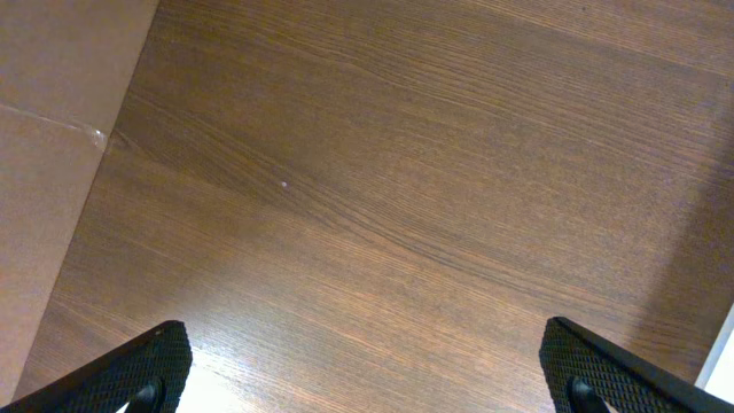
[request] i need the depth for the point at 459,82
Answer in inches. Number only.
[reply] 15
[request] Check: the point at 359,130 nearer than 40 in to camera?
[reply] Yes.
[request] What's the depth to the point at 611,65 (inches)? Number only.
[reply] 15
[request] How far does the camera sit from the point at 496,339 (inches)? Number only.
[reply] 15
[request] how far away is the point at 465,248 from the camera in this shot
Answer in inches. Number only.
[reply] 15
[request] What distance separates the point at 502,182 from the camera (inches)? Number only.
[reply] 15
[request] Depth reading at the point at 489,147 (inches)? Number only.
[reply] 15
